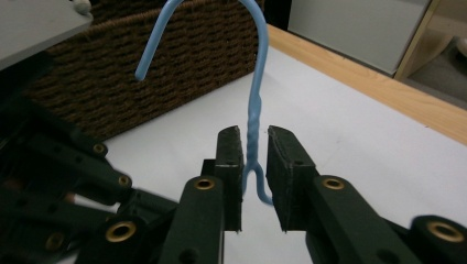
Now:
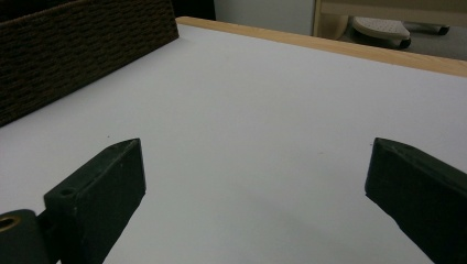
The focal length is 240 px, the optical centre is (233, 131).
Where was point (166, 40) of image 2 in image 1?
[242, 73]
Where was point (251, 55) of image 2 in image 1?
[381, 147]
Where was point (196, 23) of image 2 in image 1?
[281, 40]
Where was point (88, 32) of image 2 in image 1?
[133, 65]
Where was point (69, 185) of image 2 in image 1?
on the gripper
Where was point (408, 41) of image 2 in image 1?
out of view
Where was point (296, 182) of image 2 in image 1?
out of view
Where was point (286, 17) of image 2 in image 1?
[377, 25]
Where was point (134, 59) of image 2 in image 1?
[192, 100]
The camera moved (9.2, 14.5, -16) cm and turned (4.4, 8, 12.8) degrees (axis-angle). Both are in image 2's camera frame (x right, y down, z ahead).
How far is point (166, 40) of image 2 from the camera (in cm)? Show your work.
In image 1: (242, 73)
Lens distortion: small
Corrected for the turn = (242, 73) rotated by (-4.4, -8, -12.8) degrees = (198, 95)
Parallax in y = 95 - 40 = 55 px
Pixels from centre = 95 - 131 = -36 px
Depth = (focal length * move down - pixels from centre * move ahead) / parallax = (240 * 14.5 - (-36) * (-16)) / 55 = (3480 - 576) / 55 = 2904 / 55 = 52.8 cm
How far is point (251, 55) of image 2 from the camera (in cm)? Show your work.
In image 1: (381, 147)
Lens distortion: small
Corrected for the turn = (381, 147) rotated by (-4.4, -8, -12.8) degrees = (341, 136)
Parallax in x = 341 - 251 = 90 px
Pixels from centre = 341 - 233 = 108 px
Depth = (focal length * move right - pixels from centre * move ahead) / parallax = (240 * 9.2 - 108 * (-16)) / 90 = (2208 - (-1728)) / 90 = 3936 / 90 = 43.7 cm
